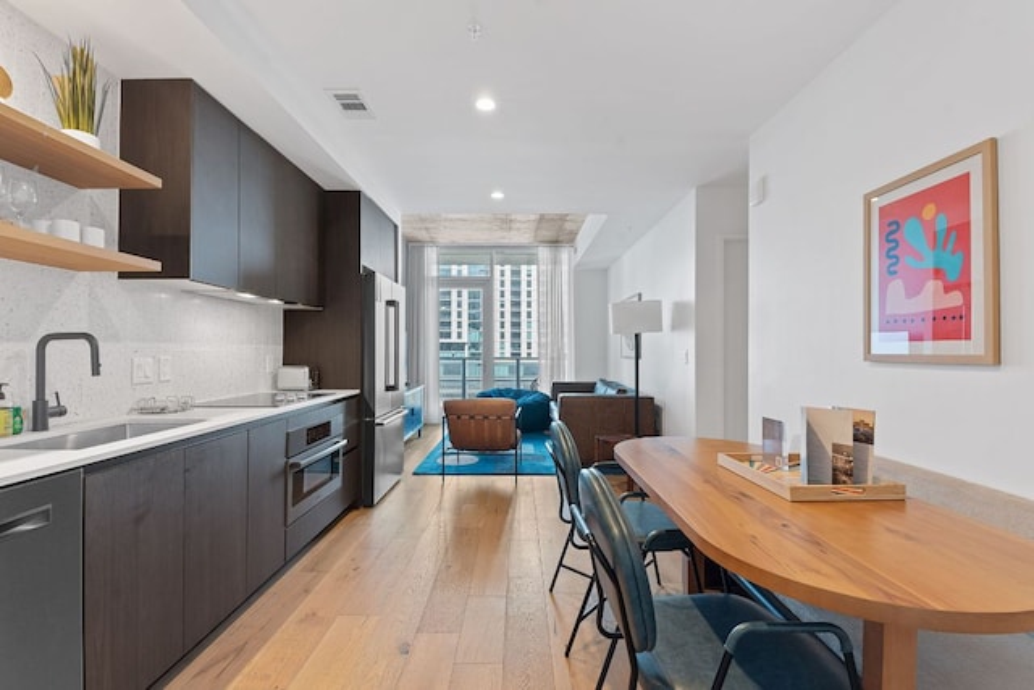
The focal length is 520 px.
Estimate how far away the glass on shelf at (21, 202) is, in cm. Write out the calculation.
Opposite edges: (19, 179), (19, 224)
Actual size: about 14.8 cm
Apparent size = 224 - 179 = 45 px
Distance from the camera = focal length * actual size / apparent size = 520 * 14.8 / 45 = 171.0 cm
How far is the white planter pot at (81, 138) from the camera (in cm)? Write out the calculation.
Opposite edges: (62, 129), (100, 147)
Actual size: about 15.1 cm
Apparent size = sqrt((100 - 62)^2 + (147 - 129)^2) = 42 px
Distance from the camera = focal length * actual size / apparent size = 520 * 15.1 / 42 = 187.0 cm
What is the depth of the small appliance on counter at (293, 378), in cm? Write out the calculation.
Opposite edges: (275, 378), (310, 378)
Actual size: about 24.8 cm
Apparent size = 310 - 275 = 35 px
Distance from the camera = focal length * actual size / apparent size = 520 * 24.8 / 35 = 368.5 cm
